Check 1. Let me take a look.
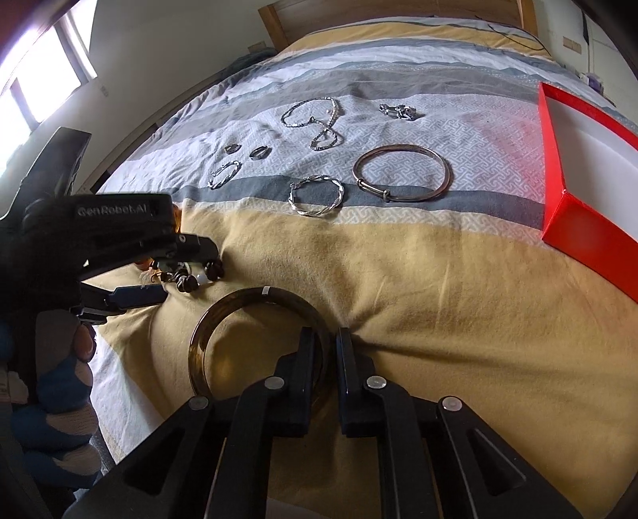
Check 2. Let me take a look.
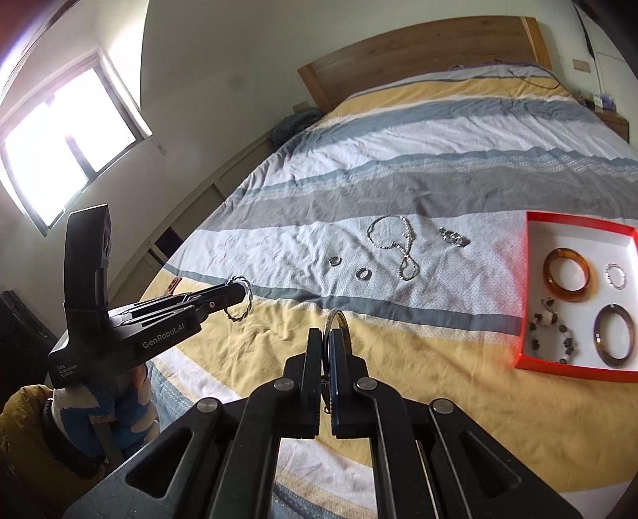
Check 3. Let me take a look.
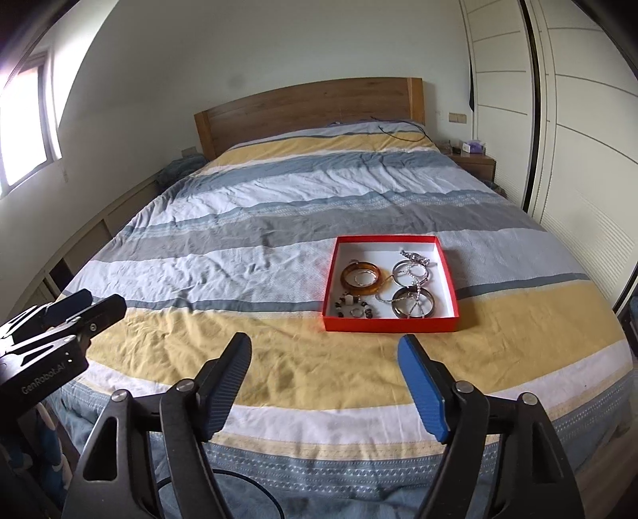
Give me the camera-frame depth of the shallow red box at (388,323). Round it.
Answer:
33 cm
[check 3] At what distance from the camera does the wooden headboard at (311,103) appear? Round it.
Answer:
154 cm
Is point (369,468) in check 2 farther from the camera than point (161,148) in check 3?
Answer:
No
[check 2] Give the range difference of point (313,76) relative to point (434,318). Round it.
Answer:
119 cm
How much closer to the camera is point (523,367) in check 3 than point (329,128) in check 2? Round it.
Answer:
98 cm
